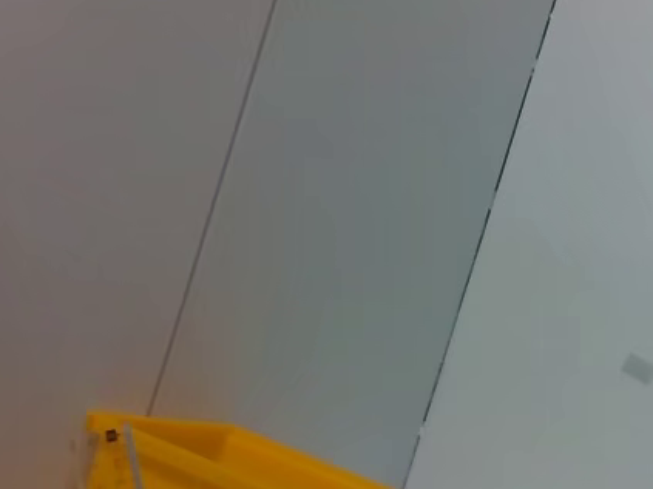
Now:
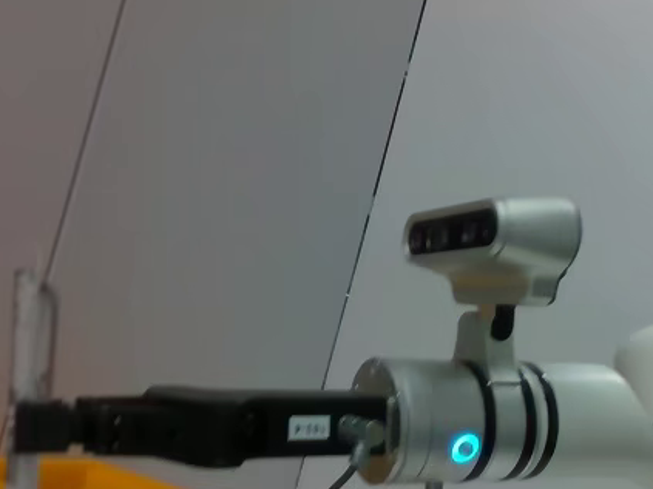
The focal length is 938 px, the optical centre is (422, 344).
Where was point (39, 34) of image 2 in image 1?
[208, 25]
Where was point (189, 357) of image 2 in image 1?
[324, 332]
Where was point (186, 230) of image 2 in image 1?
[328, 212]
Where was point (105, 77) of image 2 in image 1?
[264, 66]
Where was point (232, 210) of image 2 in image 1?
[371, 194]
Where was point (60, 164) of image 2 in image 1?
[221, 147]
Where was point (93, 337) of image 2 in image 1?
[241, 309]
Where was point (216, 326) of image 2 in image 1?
[351, 304]
